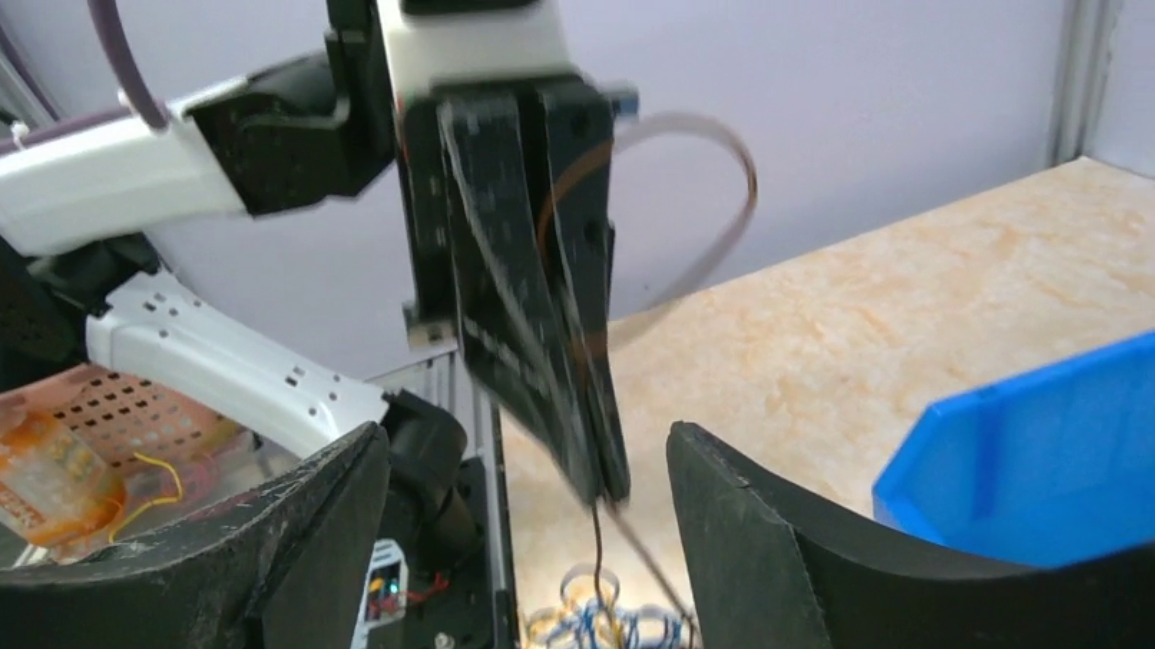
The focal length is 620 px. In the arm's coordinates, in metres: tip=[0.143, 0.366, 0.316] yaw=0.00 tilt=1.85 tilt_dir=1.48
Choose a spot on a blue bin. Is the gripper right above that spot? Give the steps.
Blue bin: pixel (1018, 479)
Spot straight below the gripper: below the image
Gap right in the image ≈ 0.235 m
Gap up in the image ≈ 0.160 m
Image right, in the arm's axes = (cos(yaw), sin(yaw)) = (cos(0.00), sin(0.00)) = (1.000, 0.000)
Image up, in the arm's axes = (-sin(yaw), cos(yaw)) = (0.000, 1.000)
Move = gap right × image right + gap up × image up = 0.235 × (1.000, 0.000) + 0.160 × (0.000, 1.000) = (0.235, 0.160) m
Goal = tip + move = (0.143, 0.366) + (0.235, 0.160) = (0.378, 0.526) m
Distance to move = √(0.235² + 0.160²) = 0.284 m
Lined up (within 0.02 m)? 0.284 ≥ 0.02, so no
